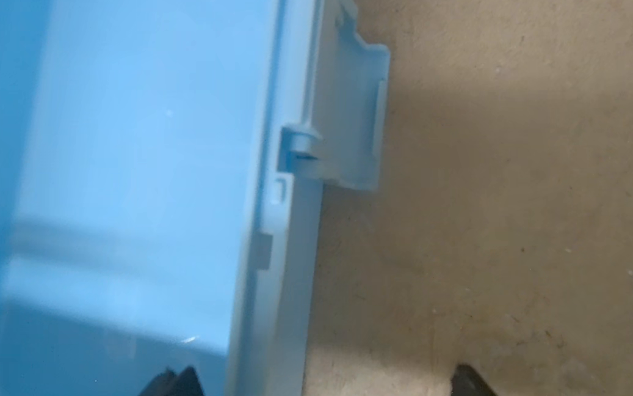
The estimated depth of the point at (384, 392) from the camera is 15.0 centimetres.
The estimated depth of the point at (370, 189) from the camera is 15.3 centimetres.
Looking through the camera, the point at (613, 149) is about 13.7 centimetres away.
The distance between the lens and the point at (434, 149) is 15.0 centimetres.
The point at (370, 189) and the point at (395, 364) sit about 5.8 centimetres from each other.
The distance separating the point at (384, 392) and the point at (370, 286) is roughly 3.4 centimetres.
